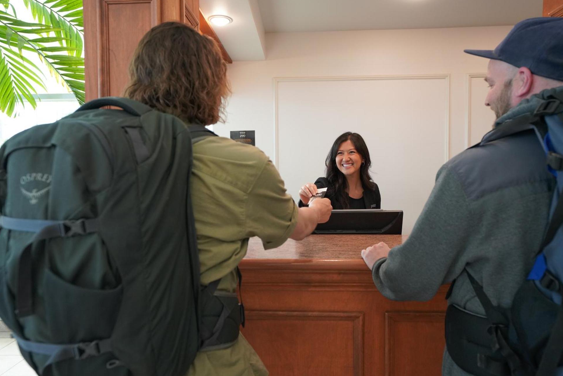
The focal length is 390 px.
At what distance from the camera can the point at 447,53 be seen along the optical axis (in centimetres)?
444

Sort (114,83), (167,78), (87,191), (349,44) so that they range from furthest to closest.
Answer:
(349,44), (114,83), (167,78), (87,191)

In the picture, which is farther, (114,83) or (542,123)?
(114,83)

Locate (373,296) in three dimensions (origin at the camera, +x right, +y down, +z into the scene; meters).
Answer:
(0.32, 0.38, 1.37)

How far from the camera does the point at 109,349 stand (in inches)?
28.6

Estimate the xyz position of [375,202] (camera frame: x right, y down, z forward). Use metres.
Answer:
(0.76, 0.12, 3.19)

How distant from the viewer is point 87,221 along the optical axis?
692 millimetres

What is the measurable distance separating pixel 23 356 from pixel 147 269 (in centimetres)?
31

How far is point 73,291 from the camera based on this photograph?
69 centimetres

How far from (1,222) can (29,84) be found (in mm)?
1448

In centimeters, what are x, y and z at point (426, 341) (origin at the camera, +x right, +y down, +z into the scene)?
(50, 53, 137)

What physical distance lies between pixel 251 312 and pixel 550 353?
0.90 meters

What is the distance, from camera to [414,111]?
14.7 ft

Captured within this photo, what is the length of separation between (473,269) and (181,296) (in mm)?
647

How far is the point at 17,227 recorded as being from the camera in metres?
0.71

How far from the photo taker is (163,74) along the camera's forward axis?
36.2 inches

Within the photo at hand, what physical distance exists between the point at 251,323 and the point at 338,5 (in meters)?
3.34

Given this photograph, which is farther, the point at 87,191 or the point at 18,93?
the point at 18,93

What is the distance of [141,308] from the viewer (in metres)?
0.74

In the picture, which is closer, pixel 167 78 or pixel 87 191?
pixel 87 191

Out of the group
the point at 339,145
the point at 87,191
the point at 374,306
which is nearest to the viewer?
the point at 87,191

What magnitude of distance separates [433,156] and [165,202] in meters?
4.24

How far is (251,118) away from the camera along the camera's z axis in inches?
181
